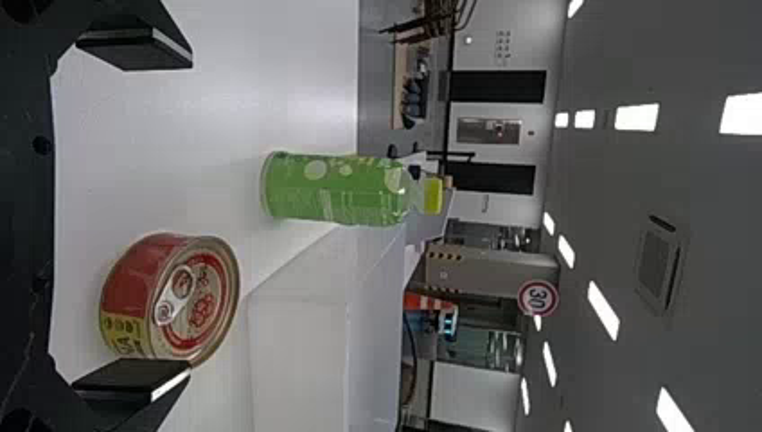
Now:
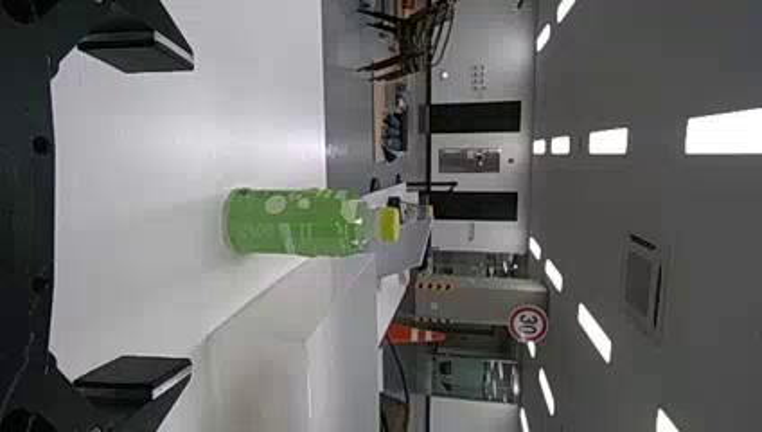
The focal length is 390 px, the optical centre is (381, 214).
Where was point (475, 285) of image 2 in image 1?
[486, 257]
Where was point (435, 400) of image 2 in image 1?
[439, 365]
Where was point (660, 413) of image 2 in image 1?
[663, 391]
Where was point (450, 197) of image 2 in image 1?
[466, 167]
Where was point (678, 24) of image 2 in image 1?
out of view
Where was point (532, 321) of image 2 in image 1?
[542, 295]
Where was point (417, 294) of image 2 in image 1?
[428, 263]
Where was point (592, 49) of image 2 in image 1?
[628, 17]
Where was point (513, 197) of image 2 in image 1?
[530, 170]
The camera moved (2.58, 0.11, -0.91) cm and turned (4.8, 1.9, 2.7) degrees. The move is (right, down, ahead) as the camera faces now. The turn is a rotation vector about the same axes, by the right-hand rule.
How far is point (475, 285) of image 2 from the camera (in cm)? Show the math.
Match in image 1: (486, 257)
Lens distortion: small
Without the rotation = (486, 257) rotated by (-4.8, -1.9, -2.7) degrees = (476, 285)
Shift in x = 476 − 475 = 1 px, too small to triangulate
Estimated depth ≈ 863.3 cm
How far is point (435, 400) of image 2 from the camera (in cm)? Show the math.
Match in image 1: (439, 365)
Lens distortion: small
Without the rotation = (439, 365) rotated by (-4.8, -1.9, -2.7) degrees = (436, 400)
Shift in x = 436 − 435 = 1 px, too small to triangulate
Estimated depth ≈ 1240.5 cm
